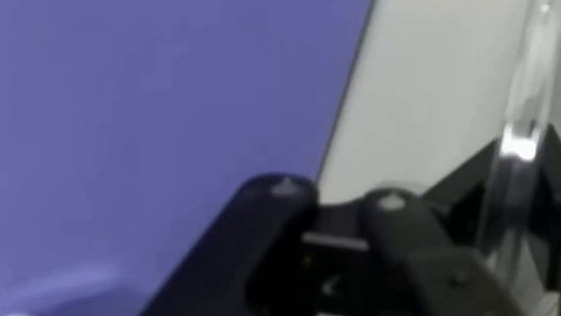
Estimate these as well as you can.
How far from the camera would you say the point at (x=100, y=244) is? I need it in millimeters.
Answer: It's about 174 mm away.
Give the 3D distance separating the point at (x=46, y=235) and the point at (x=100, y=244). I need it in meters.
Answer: 0.012 m
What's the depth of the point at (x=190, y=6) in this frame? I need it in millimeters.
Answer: It's roughly 151 mm from the lens.
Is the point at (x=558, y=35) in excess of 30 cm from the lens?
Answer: no
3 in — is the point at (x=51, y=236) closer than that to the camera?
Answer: no
